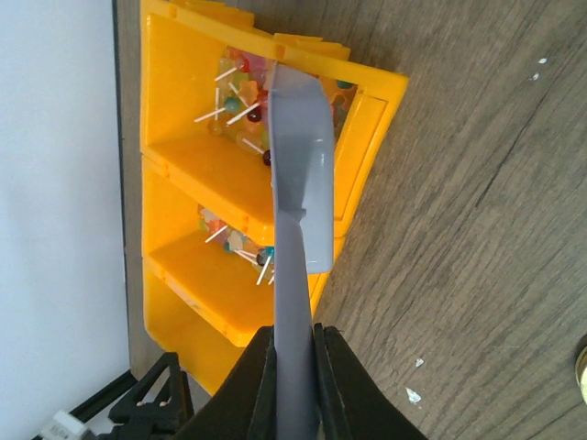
the spot at <279, 60> camera depth (cm)	19.5
the spot at <559, 162> camera depth (cm)	20.1
the spot at <216, 82> camera depth (cm)	31.8
the spot at <553, 373> camera depth (cm)	24.4
the spot at <196, 379> camera depth (cm)	40.2
the spot at <382, 335> camera depth (cm)	32.2
